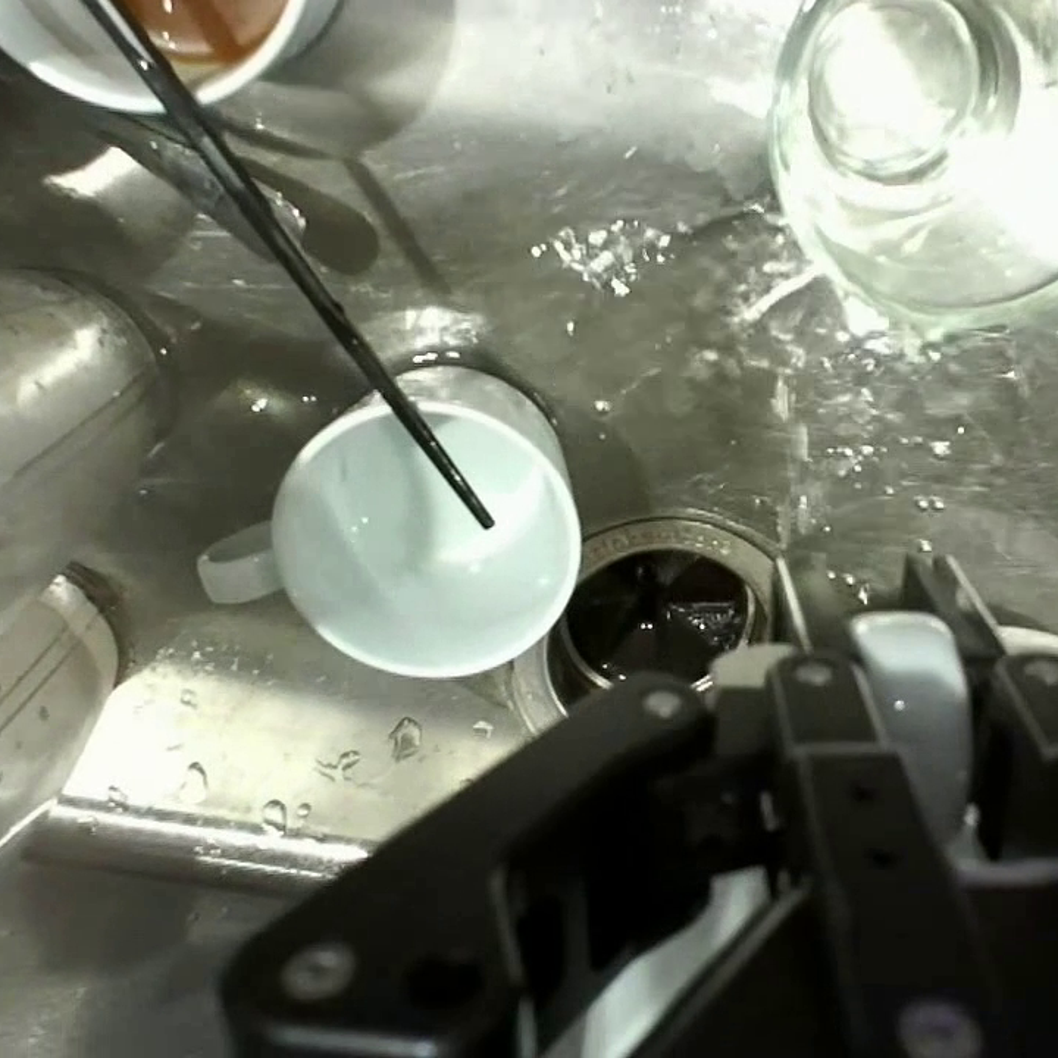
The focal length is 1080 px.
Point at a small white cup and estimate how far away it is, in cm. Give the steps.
Pixel: (420, 589)
Edges: (310, 441), (526, 649)
Apparent span = √((526 - 310)² + (649 - 441)²) = 300 px
Real span ≈ 8.7 cm
Depth = focal length × real span / apparent span = 1080 × 8.7 / 300 = 31.3 cm
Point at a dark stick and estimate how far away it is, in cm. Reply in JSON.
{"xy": [140, 53], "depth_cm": 25.0}
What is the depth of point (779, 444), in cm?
38.1
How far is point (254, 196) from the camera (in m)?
0.27
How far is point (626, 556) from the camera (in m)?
0.40
